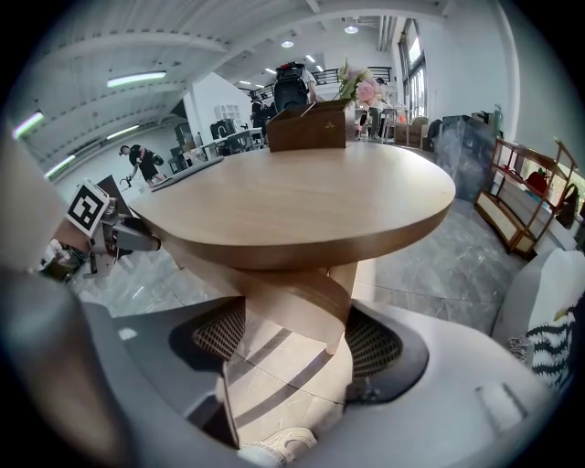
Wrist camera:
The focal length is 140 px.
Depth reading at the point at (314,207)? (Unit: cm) 6.5
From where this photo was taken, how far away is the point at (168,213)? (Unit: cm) 11.0
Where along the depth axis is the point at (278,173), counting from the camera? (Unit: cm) 12.6
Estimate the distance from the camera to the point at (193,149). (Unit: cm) 285.1
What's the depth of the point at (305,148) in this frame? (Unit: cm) 27.5
